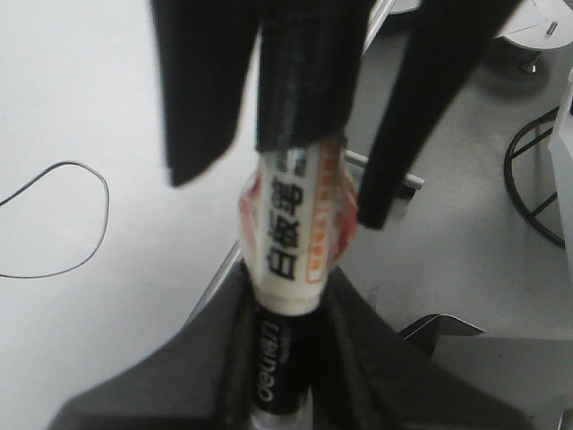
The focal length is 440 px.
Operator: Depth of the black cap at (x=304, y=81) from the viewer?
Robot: The depth is 0.069 m.
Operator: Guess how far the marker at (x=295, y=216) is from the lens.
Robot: Roughly 0.081 m.
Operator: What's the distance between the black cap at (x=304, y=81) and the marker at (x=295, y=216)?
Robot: It's about 0.025 m.
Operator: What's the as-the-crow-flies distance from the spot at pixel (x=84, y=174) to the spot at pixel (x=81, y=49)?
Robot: 0.092 m or so.
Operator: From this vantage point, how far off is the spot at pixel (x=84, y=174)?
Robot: Looks like 0.338 m.
